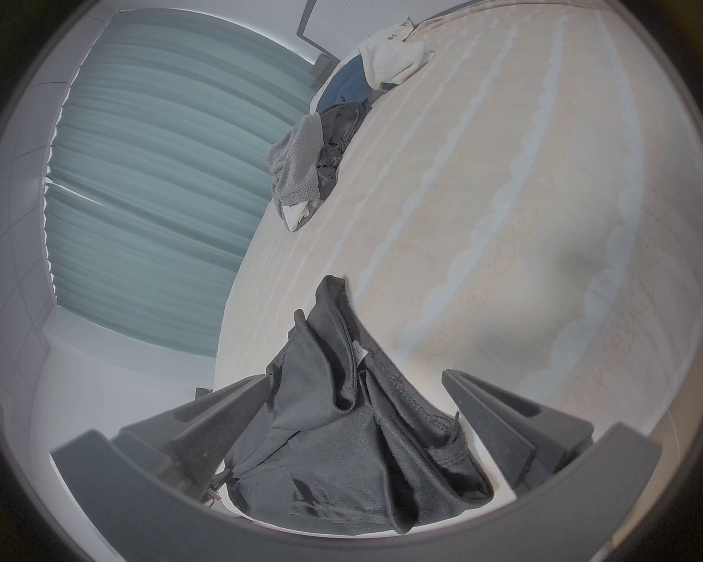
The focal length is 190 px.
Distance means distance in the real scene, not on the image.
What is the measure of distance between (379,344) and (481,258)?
3.81 inches

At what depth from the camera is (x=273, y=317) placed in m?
0.352

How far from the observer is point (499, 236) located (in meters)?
0.096

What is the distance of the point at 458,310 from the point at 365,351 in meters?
0.081

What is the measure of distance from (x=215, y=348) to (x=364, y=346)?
273.2 centimetres

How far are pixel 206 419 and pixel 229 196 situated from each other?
5.543 feet

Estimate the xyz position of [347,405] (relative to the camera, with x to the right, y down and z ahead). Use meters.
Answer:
(-0.003, 0.095, 0.131)

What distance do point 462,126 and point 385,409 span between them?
25.0 cm

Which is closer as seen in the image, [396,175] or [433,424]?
[433,424]

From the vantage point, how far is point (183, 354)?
184.7cm

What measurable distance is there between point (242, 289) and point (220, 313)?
4.657 feet

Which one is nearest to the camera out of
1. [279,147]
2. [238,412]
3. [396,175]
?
[238,412]

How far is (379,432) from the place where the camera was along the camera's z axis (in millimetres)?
106

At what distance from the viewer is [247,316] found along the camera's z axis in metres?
0.557

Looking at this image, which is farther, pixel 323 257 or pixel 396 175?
pixel 323 257

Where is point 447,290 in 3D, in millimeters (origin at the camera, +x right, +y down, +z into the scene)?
(63, 6, 116)

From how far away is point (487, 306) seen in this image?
0.093 metres

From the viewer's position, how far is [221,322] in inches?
74.80

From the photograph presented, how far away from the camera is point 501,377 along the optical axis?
7.5 cm

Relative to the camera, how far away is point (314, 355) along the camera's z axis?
16.9 centimetres

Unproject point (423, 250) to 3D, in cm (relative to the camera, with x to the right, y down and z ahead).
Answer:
(5.5, -2.4, 14.0)

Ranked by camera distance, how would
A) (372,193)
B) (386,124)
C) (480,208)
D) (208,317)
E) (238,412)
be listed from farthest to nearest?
(208,317)
(386,124)
(372,193)
(480,208)
(238,412)

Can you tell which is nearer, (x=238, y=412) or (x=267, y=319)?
(x=238, y=412)
